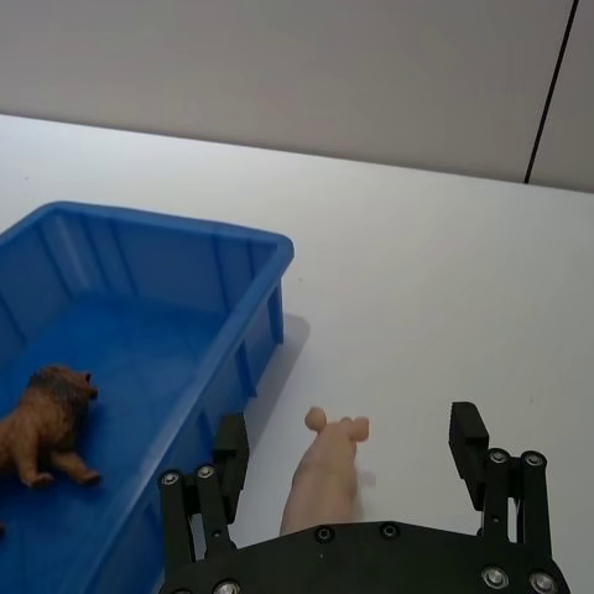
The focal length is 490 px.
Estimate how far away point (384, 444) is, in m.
0.271
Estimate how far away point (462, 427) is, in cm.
16.5
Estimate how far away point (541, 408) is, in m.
0.289
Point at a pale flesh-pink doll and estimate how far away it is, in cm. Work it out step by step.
Location: (328, 477)
Endpoints: (296, 470), (358, 483)
Span in the image = sqrt((358 - 296)**2 + (483 - 470)**2) = 63 px
Actual span ~ 2.7 cm
Depth = focal length * actual span / span in the image = 490 * 2.7 / 63 = 21.0 cm
